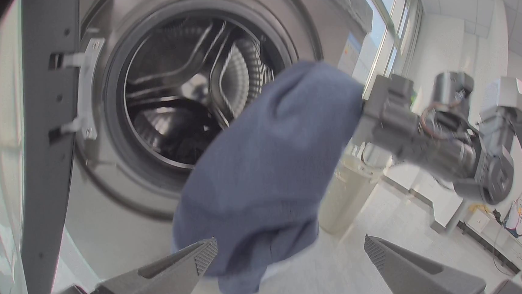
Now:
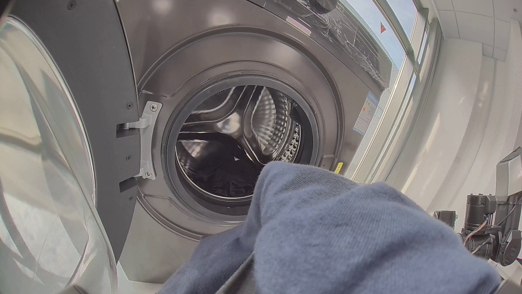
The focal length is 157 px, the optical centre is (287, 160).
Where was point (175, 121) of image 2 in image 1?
[117, 55]
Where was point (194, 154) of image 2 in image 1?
[159, 127]
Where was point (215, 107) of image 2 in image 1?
[179, 68]
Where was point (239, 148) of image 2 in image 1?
[209, 117]
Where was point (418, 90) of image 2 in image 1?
[400, 62]
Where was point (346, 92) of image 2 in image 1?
[325, 28]
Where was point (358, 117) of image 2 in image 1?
[340, 60]
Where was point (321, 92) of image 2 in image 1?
[294, 24]
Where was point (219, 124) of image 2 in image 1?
[184, 89]
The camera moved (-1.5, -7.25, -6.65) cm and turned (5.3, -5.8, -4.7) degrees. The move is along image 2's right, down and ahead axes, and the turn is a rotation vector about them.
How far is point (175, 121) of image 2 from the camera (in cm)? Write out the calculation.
In image 1: (117, 55)
Lens distortion: too large to triangulate
Estimated depth ≈ 20.4 cm
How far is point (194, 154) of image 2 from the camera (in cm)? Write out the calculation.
In image 1: (159, 127)
Lens distortion: too large to triangulate
Estimated depth ≈ 51.4 cm
